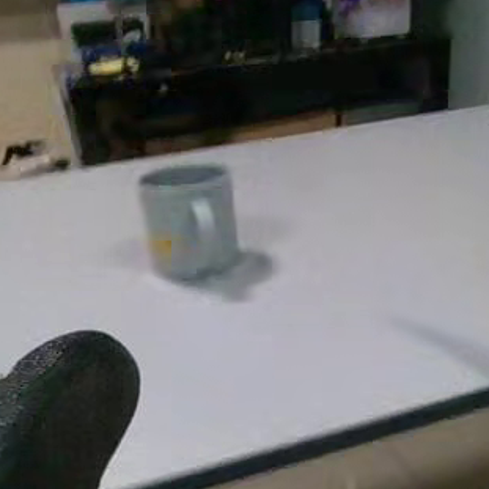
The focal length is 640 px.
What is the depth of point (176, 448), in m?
0.338
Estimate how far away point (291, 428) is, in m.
0.347
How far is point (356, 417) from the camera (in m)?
0.351
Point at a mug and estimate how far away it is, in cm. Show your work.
Location: (186, 198)
Opposite edges: (147, 227), (233, 215)
Apparent size = sqrt((233 - 147)**2 + (227 - 215)**2) = 87 px
Real size ~ 6.9 cm
Distance from the camera = focal length * real size / apparent size = 640 * 6.9 / 87 = 50.8 cm
